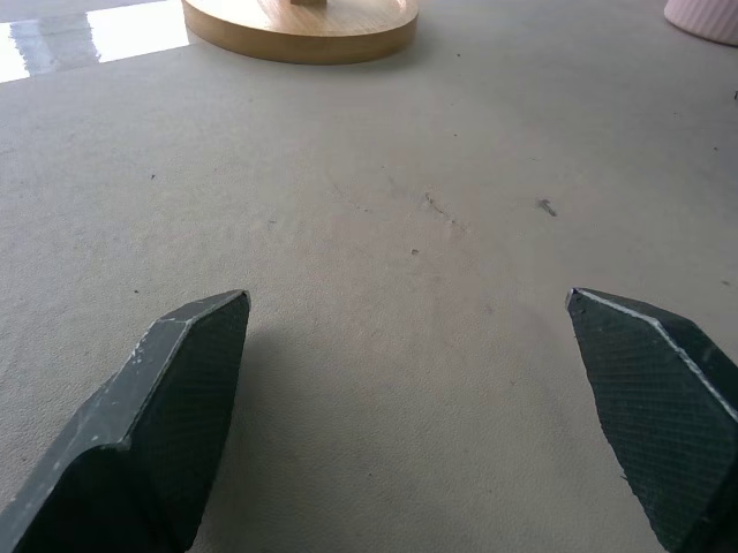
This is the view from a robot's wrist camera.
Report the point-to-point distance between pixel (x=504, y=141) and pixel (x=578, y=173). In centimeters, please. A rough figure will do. roughly 3 cm
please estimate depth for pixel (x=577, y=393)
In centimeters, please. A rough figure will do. roughly 10 cm
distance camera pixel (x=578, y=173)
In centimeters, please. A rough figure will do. roughly 16 cm
